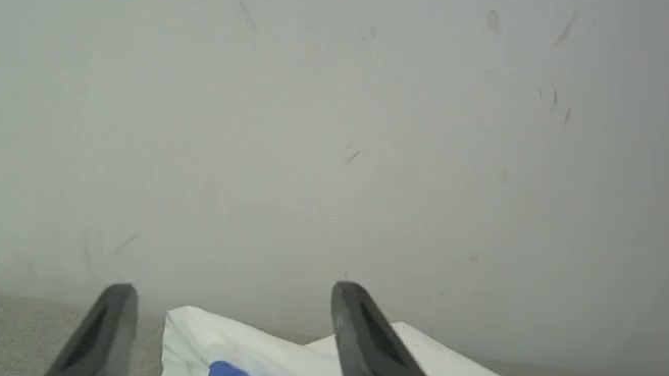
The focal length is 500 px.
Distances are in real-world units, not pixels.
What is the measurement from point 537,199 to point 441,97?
0.148 meters

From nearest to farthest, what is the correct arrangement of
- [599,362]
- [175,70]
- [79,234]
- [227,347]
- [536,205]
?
1. [227,347]
2. [175,70]
3. [79,234]
4. [536,205]
5. [599,362]

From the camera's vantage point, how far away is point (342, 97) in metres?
0.455

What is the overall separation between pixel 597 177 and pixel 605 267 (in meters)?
0.110

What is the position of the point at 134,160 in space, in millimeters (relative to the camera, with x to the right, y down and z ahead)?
(-187, -26, 449)

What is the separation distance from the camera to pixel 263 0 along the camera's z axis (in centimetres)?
41.3

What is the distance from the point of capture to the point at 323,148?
0.471 m

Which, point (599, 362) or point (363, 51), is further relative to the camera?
point (599, 362)

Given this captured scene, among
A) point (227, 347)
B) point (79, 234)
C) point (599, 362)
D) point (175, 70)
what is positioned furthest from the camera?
point (599, 362)

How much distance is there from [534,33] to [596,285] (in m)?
0.286

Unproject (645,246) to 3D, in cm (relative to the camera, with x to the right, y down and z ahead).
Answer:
(31.6, 6.2, 56.3)

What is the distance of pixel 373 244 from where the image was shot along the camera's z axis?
0.519 m

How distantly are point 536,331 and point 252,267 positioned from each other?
330mm

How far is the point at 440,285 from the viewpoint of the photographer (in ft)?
1.808

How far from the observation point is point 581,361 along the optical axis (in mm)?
620

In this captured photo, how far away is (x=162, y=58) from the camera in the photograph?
1.369ft

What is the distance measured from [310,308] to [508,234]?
8.46 inches

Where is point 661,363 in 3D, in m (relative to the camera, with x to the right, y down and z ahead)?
(0.385, 0.210, 0.639)

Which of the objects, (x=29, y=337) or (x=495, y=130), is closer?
(x=29, y=337)

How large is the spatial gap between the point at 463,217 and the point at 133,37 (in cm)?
35.0

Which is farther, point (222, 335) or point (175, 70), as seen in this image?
point (175, 70)

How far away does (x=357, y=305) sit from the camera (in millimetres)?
96

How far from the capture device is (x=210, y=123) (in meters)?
0.446
